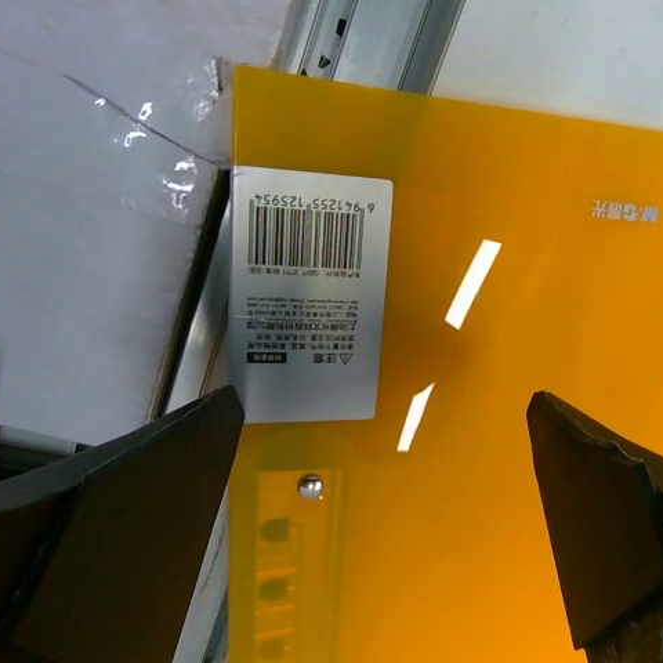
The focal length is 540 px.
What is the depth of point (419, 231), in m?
0.161
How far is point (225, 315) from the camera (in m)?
0.160
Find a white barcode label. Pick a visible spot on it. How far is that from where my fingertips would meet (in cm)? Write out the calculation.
Where the fingertips would meet: pixel (383, 400), depth ≈ 14.9 cm
White barcode label: pixel (310, 231), depth ≈ 15.2 cm
Ahead = object depth − fingertip depth = 15.2 − 14.9 = 0.3 cm
Right of the fingertips ≈ -2.1 cm
Down from the fingertips ≈ -4.7 cm
Straight-line distance = √(ahead² + right² + down²) = √(0.3² + (-2.1)² + (-4.7)²) = 5.2 cm
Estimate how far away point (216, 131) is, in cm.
14.4
